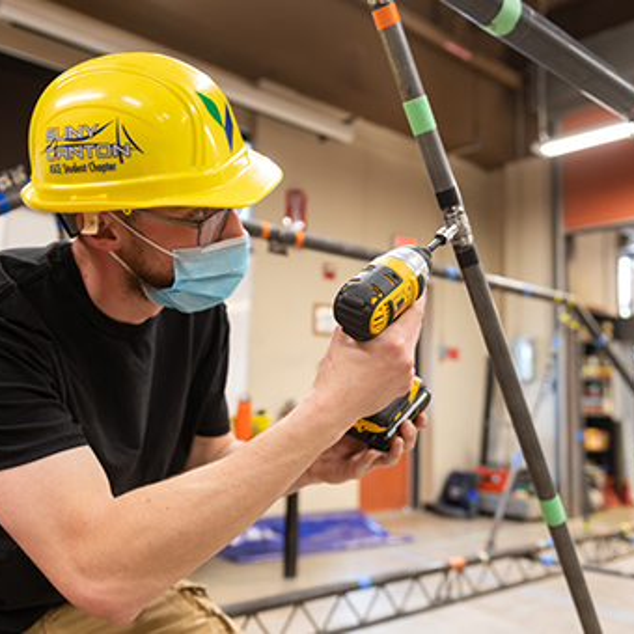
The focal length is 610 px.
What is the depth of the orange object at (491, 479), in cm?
669.5
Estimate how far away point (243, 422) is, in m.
3.883
